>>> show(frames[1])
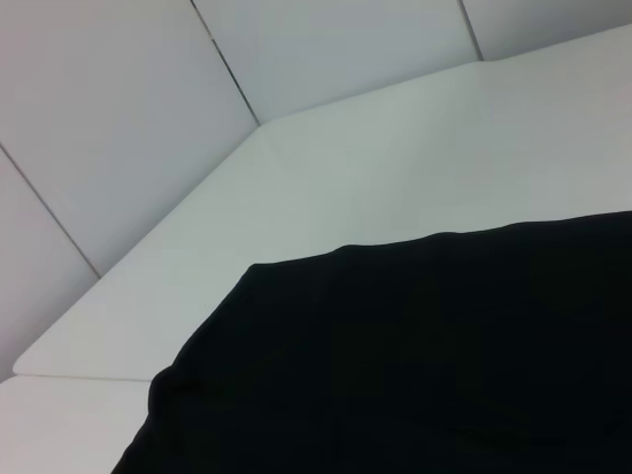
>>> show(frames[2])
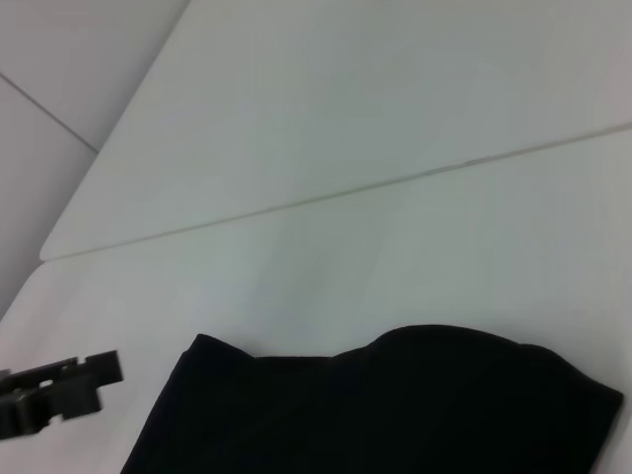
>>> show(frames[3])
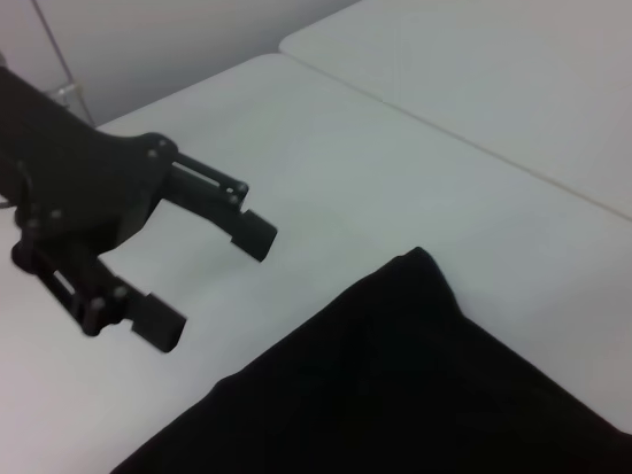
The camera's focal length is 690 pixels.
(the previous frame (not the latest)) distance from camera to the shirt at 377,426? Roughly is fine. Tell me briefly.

It's 33 cm away.

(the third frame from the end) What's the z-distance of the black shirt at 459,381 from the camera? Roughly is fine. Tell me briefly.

Close to 44 cm.

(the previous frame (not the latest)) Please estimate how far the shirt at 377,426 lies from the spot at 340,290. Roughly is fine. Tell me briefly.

Best guess: 11 cm.

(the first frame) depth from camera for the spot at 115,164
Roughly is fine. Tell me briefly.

97 cm from the camera.

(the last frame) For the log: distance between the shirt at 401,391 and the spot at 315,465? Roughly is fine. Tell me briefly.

Just about 6 cm.

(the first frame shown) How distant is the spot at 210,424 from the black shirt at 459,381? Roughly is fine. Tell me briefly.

Close to 20 cm.

